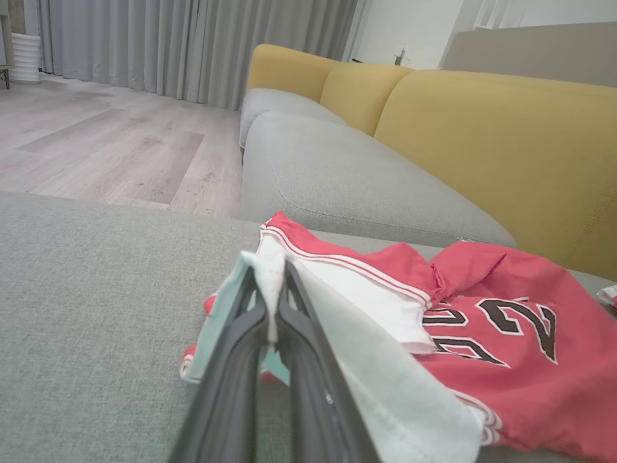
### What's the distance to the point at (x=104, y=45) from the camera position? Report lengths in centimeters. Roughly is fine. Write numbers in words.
Two hundred eighty-seven centimetres

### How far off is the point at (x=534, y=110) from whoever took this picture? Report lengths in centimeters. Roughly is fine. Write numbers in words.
Eighty-two centimetres

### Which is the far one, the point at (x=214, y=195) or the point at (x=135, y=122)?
The point at (x=135, y=122)

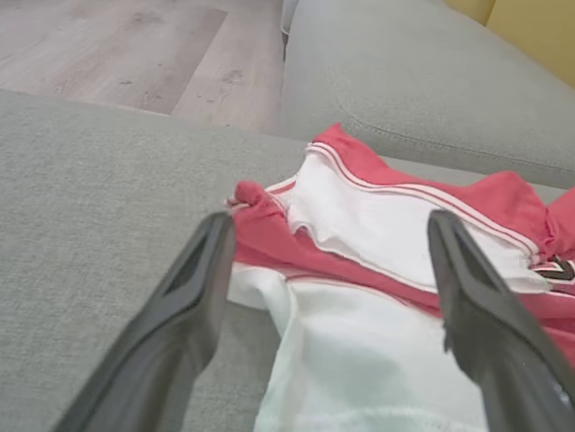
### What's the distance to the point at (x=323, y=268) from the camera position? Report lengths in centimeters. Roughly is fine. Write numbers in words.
Twenty-three centimetres

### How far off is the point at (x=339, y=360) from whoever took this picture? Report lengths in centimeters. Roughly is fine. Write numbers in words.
Nineteen centimetres

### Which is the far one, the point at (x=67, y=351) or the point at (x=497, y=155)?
The point at (x=497, y=155)

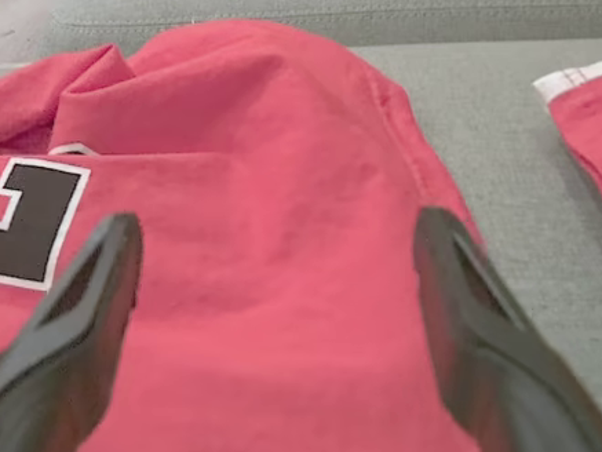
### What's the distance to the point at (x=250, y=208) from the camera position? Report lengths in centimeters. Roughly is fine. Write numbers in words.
Twenty-four centimetres

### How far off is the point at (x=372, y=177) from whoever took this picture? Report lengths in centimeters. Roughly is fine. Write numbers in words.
Twenty-three centimetres

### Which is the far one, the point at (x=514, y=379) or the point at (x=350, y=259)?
The point at (x=350, y=259)

